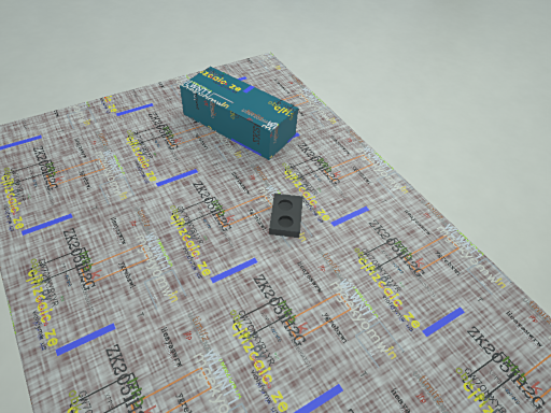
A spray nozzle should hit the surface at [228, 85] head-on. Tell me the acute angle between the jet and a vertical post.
0 deg.
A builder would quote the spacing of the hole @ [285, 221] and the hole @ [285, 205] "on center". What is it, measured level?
0.03 meters.
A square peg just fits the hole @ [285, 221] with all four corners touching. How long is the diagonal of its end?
0.02 meters.
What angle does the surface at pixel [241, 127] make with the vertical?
0 deg.
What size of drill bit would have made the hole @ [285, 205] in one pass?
0.02 meters.
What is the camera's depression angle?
49 deg.
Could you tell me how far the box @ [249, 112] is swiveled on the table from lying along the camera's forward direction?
58 deg.
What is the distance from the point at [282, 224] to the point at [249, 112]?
0.18 meters.
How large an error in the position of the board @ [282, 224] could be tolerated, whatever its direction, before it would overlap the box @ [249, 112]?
0.08 meters.
